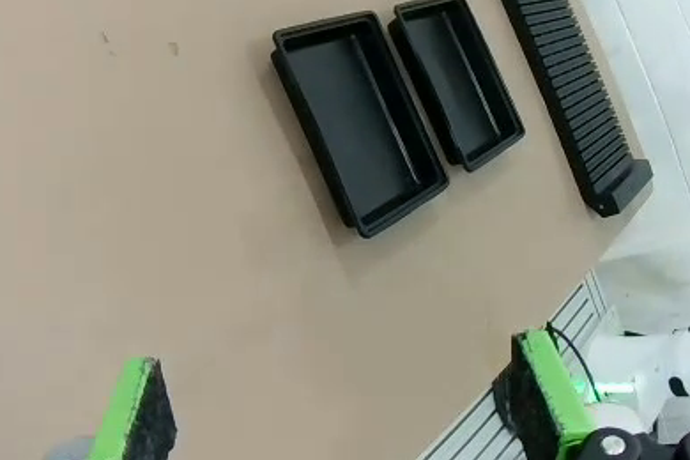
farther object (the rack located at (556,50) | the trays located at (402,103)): The rack.
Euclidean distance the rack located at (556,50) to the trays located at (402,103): 0.373 meters.
